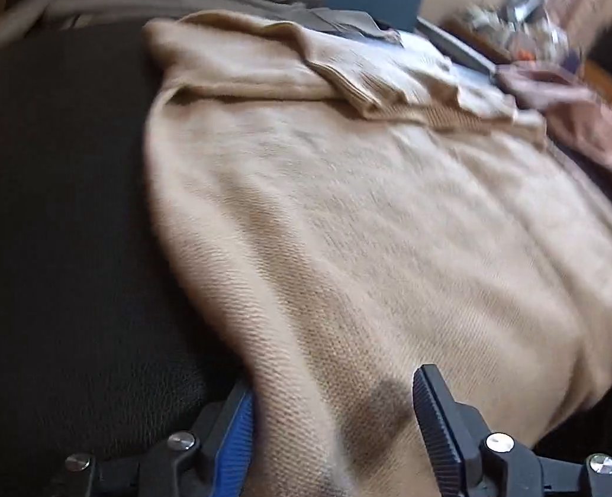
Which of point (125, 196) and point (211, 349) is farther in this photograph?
point (125, 196)

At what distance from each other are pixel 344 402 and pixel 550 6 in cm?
202.5

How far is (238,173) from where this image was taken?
189mm

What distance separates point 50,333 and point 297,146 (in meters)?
0.17

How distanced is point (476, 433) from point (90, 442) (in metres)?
0.13

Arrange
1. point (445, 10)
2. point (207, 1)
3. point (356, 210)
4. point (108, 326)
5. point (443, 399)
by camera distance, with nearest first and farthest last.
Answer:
point (443, 399) → point (108, 326) → point (356, 210) → point (207, 1) → point (445, 10)

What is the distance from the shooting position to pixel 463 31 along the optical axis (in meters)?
1.26

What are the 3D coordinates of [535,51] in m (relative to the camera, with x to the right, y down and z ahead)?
(1.002, -0.921, 1.232)

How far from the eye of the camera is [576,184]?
349 mm

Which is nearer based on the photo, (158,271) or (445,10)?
(158,271)

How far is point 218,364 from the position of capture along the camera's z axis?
13.6 centimetres

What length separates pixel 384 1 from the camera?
95.2 centimetres

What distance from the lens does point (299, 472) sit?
0.311 ft

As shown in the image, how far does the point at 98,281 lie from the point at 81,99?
193mm

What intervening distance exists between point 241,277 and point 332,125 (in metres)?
0.15

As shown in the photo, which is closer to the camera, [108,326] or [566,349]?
[108,326]

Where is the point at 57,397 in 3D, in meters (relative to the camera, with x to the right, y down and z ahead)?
(-0.097, 0.054, 0.108)

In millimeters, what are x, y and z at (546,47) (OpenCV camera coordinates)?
(1070, -963, 1224)

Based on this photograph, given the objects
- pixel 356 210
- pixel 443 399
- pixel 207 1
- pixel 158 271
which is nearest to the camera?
pixel 443 399

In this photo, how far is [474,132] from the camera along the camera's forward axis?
313 mm

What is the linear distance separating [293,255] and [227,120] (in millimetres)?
120

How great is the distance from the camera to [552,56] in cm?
125.6

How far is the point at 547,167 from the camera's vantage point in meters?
0.34
